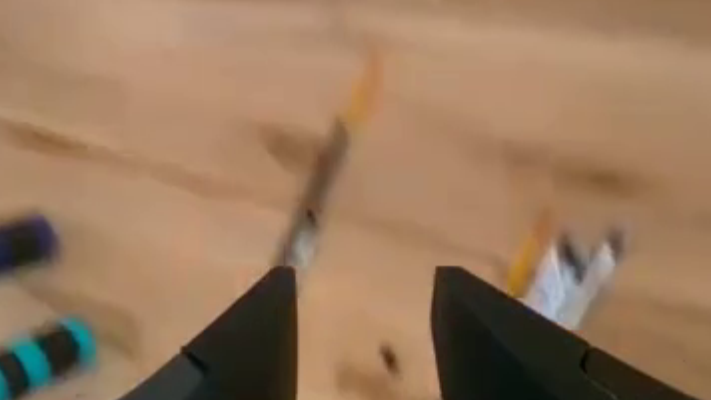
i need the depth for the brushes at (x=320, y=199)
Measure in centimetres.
I'd say 29.6 cm.
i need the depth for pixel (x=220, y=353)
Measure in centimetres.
I'd say 7.2 cm.
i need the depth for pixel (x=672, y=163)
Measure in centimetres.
I'd say 23.0 cm.
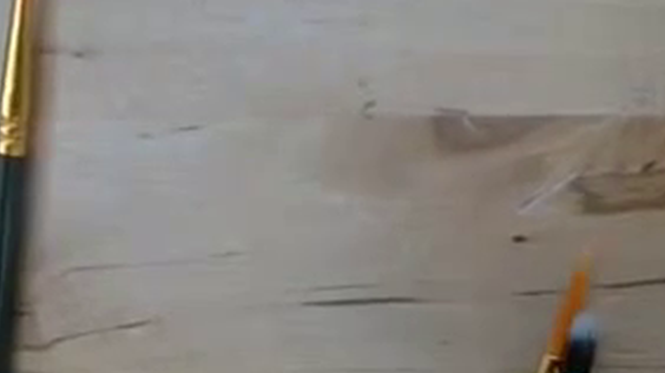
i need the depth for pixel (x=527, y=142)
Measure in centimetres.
I'd say 9.8 cm.
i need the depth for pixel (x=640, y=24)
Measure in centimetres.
I'd say 9.0 cm.
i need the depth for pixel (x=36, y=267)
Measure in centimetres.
I'd say 13.8 cm.
